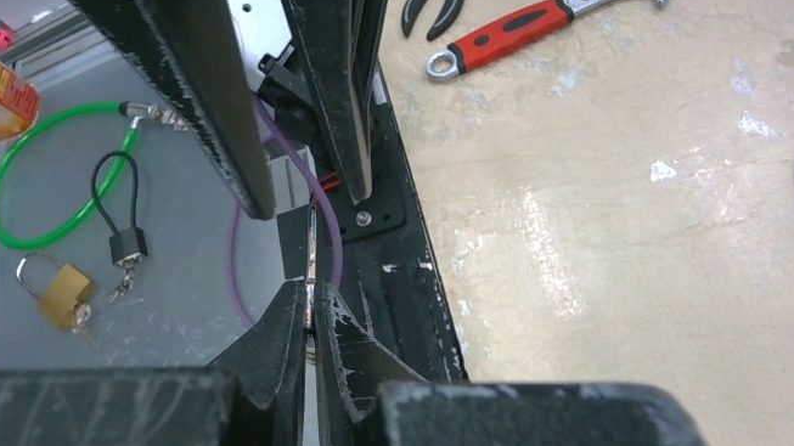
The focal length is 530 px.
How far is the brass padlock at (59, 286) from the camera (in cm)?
53.0
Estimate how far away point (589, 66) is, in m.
0.447
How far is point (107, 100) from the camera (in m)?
0.658
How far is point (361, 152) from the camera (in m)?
0.143
